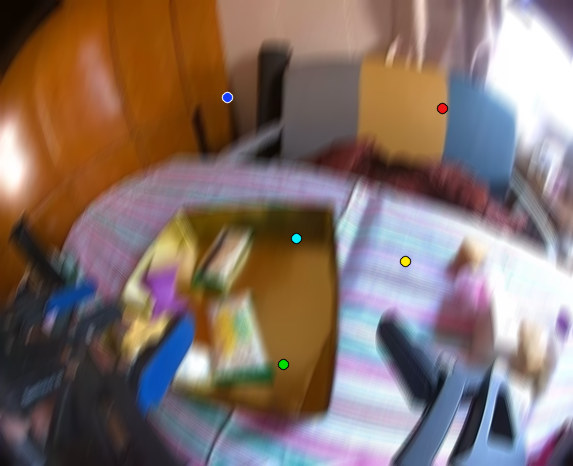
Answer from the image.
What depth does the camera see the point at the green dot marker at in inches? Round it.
8

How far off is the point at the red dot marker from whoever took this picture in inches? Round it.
22

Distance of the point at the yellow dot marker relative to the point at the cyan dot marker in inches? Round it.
7

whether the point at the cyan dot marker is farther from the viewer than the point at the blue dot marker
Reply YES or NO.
NO

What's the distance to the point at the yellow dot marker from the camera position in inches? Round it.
12

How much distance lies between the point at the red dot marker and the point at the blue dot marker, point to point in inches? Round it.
49

